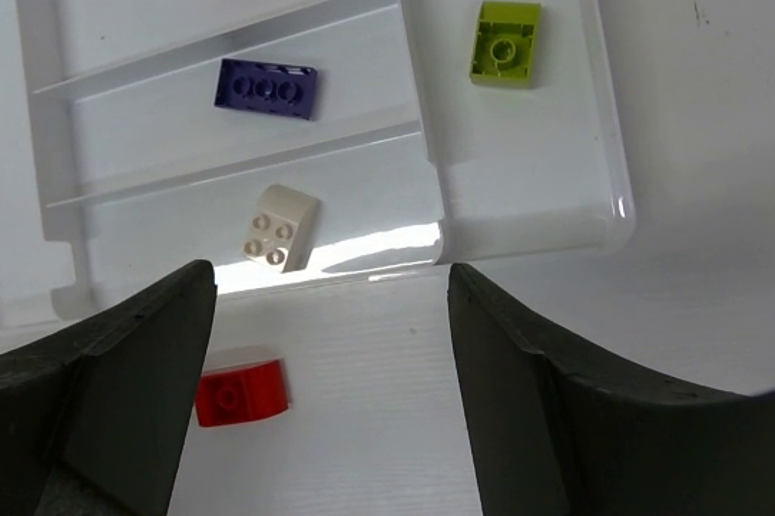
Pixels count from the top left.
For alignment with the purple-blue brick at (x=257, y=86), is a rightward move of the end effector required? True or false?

false

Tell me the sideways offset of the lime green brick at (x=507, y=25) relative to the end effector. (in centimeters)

8.9 centimeters to the right

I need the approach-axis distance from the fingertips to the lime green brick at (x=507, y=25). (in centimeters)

18.7 centimeters

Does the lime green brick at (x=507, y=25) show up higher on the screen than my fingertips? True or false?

true

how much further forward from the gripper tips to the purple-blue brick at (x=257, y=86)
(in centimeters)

20.4 centimeters

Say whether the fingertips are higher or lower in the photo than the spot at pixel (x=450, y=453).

higher

